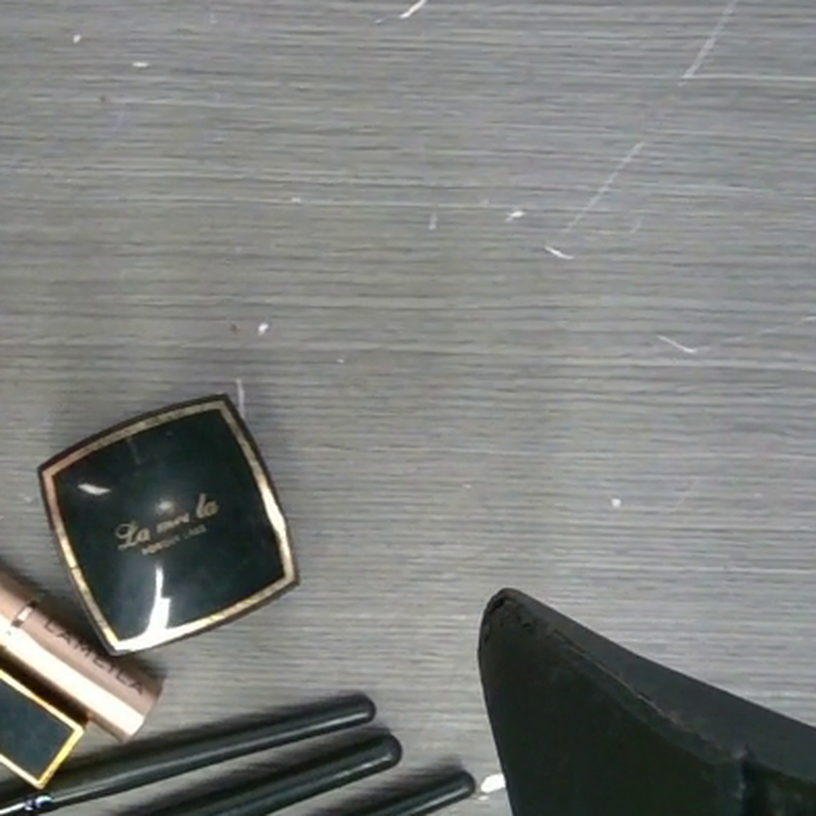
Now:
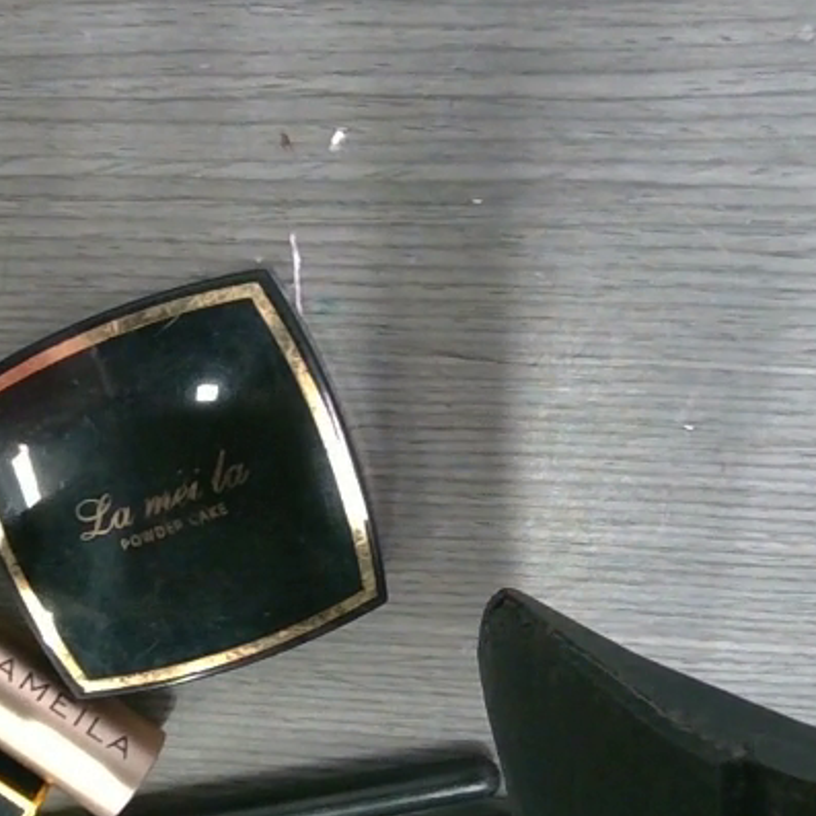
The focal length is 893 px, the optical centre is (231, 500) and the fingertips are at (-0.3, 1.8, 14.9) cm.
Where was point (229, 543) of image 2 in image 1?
[206, 550]
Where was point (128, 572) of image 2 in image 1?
[146, 569]
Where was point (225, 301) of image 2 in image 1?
[203, 410]
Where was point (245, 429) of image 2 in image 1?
[216, 482]
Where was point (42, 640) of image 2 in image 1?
[90, 616]
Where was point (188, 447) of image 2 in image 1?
[182, 492]
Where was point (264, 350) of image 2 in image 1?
[226, 438]
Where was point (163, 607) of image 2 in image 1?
[166, 591]
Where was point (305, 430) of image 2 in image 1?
[249, 483]
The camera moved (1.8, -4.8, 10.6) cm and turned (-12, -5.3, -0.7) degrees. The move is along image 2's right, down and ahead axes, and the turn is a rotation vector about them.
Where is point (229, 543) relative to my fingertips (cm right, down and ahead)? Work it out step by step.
Same point in image 1: (206, 550)
Lens distortion: small
Corrected for the turn = (206, 550) rotated by (12, 5.3, 0.7) degrees = (290, 362)
Disparity in y = 362 - 543 = -181 px
Pixels from centre = 362 - 500 = -138 px
Depth = (focal length * move down - pixels from centre * move ahead) / disparity = (893 * (-4.8) - (-138) * 10.6) / (-181) = (-4286.4 - (-1462.8)) / (-181) = -2823.6 / (-181) = 15.6 cm
Right of the camera = (x - centre x) * depth / focal length = (229 - 231) * 15.6 / 893 = 0.0 cm
Down from the camera = (y - centre y) * depth / focal length = (543 - 500) * 15.6 / 893 = 0.8 cm
From the fingertips = (right, down, depth) - fingertips = (0.0, 0.8, 15.6) - (-0.3, 1.8, 14.9) = (0.3, -1.0, 0.7) cm
Would closing now pinch that exact spot? maybe
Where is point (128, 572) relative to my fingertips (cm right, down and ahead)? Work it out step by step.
Same point in image 1: (146, 569)
Lens distortion: small
Corrected for the turn = (146, 569) rotated by (12, 5.3, 0.7) degrees = (229, 381)
Disparity in y = 381 - 572 = -191 px
Pixels from centre = 381 - 500 = -119 px
Depth = (focal length * move down - pixels from centre * move ahead) / disparity = (893 * (-4.8) - (-119) * 10.6) / (-191) = (-4286.4 - (-1261.4)) / (-191) = -3025 / (-191) = 15.8 cm
Right of the camera = (x - centre x) * depth / focal length = (128 - 231) * 15.8 / 893 = -1.8 cm
Down from the camera = (y - centre y) * depth / focal length = (572 - 500) * 15.8 / 893 = 1.3 cm
From the fingertips = (right, down, depth) - fingertips = (-1.8, 1.3, 15.8) - (-0.3, 1.8, 14.9) = (-1.5, -0.5, 0.9) cm
Would closing now pinch that exact spot? maybe
